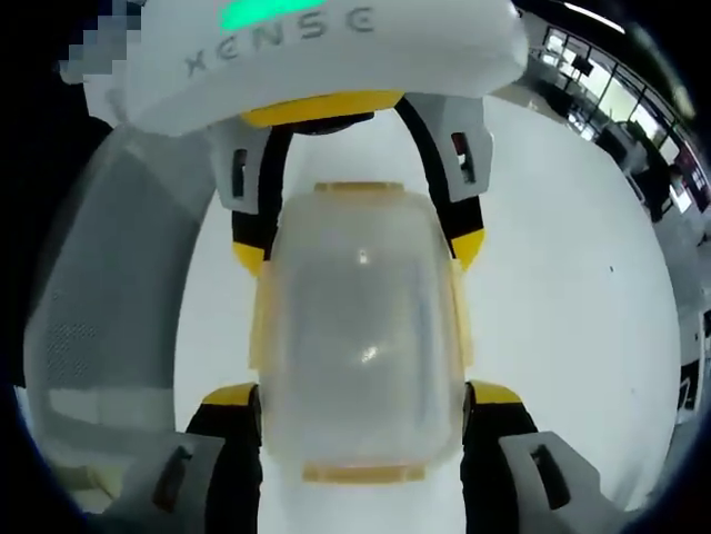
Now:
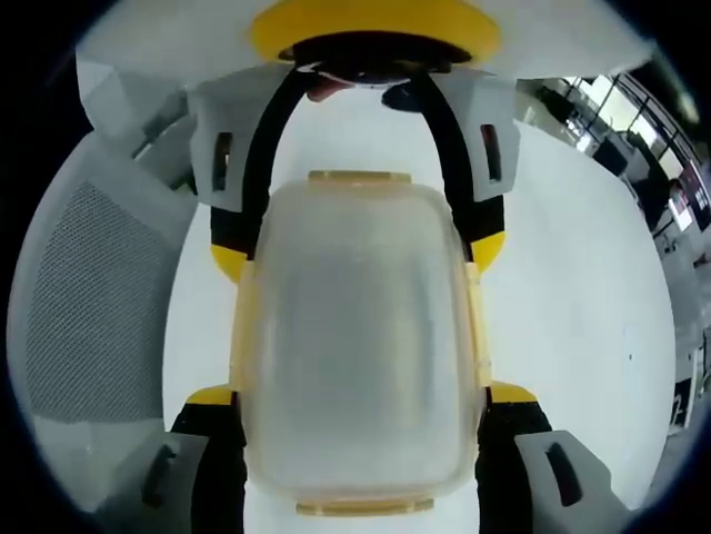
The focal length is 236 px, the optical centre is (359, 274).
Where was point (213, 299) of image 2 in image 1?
hidden
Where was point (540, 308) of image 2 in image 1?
[493, 198]
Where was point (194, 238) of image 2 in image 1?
hidden
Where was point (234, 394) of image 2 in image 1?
on the gripper
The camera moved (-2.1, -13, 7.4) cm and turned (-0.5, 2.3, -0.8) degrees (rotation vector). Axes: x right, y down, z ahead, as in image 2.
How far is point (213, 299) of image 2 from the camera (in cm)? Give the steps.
Same point in image 1: hidden, so can't triangulate
Depth by eye: about 17.4 cm
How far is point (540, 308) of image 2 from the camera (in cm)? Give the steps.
Same point in image 1: (493, 198)
Lens distortion: too large to triangulate
Depth by eye: about 18.3 cm
